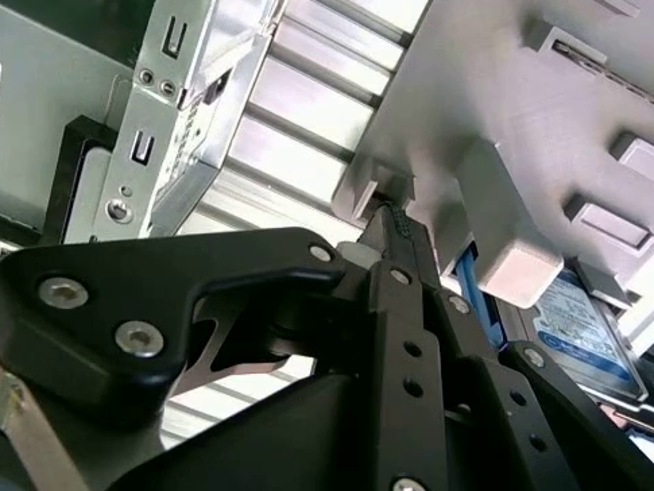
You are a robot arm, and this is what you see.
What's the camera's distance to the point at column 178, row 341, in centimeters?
7.6 cm.

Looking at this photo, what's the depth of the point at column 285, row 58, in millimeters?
Around 326 mm.

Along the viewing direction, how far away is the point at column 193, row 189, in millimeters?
It's roughly 318 mm from the lens.

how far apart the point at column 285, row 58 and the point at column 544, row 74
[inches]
Close to 6.0 in.

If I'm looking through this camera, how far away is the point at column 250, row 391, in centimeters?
Looks like 45.9 cm.

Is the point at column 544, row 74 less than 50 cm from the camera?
yes

